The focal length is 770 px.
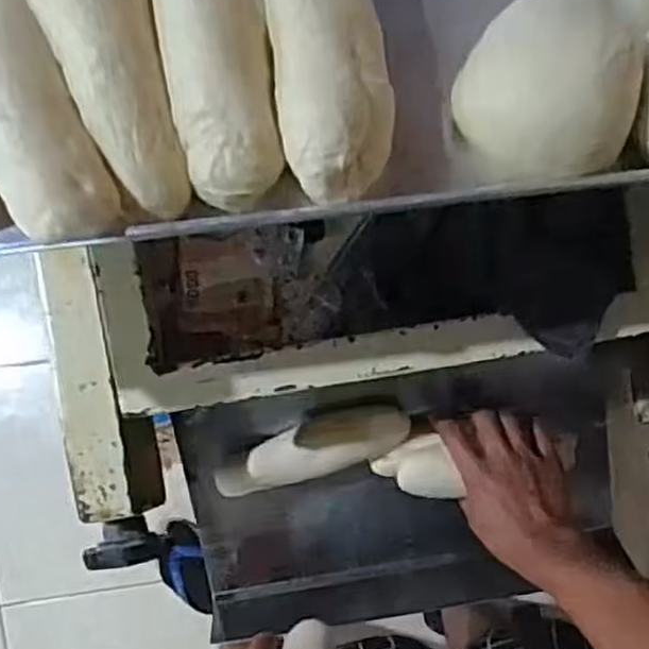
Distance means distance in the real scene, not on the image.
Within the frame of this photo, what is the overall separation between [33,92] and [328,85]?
124 mm

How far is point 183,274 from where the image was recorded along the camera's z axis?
1.860ft

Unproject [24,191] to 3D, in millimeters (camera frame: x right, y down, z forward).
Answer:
(-123, -52, 351)

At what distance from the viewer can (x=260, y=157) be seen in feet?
1.197

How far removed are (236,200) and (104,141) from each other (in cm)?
6.0

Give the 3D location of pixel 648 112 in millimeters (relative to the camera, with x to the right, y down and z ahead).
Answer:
(148, -94, 356)

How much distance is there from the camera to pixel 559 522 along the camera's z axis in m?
0.555

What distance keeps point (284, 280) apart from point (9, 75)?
0.795 ft

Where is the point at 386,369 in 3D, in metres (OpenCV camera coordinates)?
(0.043, 0.033, 0.524)

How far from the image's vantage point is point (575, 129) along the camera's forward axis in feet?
1.141

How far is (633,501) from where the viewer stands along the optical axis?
98.3 centimetres

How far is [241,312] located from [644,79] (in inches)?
12.19

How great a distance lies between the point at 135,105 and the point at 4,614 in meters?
1.234

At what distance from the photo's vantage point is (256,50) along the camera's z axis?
368 millimetres

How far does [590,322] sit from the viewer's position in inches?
20.00

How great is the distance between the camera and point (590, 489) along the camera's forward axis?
84.0 cm

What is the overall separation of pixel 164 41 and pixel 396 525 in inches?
21.07

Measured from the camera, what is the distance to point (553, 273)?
50.9 centimetres
